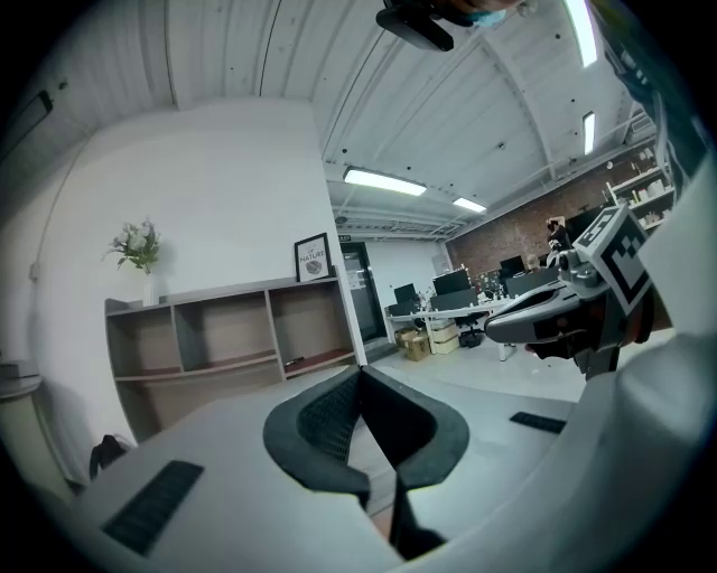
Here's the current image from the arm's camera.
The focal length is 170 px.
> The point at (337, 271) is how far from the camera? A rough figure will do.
around 64 cm
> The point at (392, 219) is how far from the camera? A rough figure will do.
around 353 cm
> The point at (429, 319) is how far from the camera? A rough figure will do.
around 296 cm
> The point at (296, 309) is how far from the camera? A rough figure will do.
around 66 cm
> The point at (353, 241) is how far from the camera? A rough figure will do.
around 425 cm
